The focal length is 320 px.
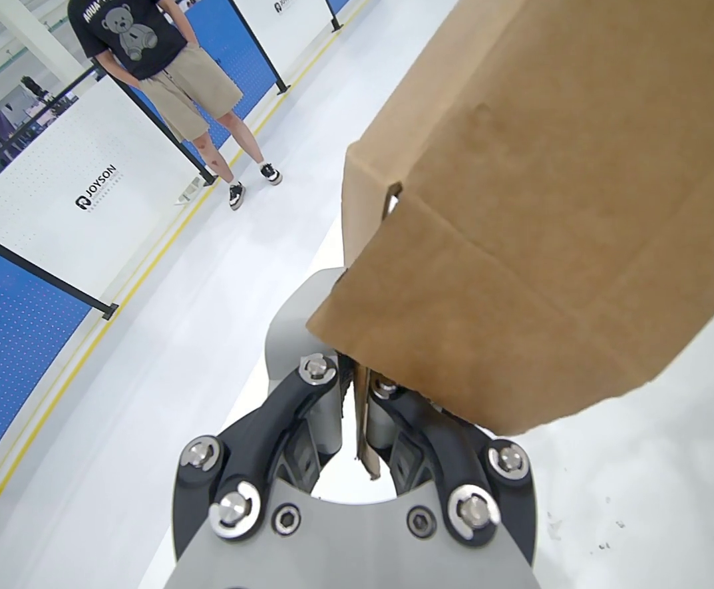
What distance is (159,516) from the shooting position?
1.202m

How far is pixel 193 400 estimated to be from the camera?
1466 millimetres

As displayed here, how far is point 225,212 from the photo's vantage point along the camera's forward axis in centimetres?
239.4

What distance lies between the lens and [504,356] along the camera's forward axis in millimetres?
77

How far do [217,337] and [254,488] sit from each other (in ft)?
5.710

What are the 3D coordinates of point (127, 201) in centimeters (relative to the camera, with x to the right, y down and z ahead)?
(-173.8, -70.1, 231.6)

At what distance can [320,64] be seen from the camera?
11.182 ft

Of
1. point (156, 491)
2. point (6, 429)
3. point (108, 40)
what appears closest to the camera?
point (156, 491)

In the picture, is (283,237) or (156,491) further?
(283,237)

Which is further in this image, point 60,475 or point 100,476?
point 60,475

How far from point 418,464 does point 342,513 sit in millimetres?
26

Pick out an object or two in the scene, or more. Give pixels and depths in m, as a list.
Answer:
- carton (567, 192): 0.058 m

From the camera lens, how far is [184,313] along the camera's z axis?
1894mm

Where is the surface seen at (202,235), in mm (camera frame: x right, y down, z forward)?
(-1158, -439, 2349)

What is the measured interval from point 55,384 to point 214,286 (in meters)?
1.421

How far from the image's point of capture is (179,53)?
1632mm

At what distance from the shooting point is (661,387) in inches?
10.28

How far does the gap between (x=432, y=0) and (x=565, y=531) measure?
4234mm
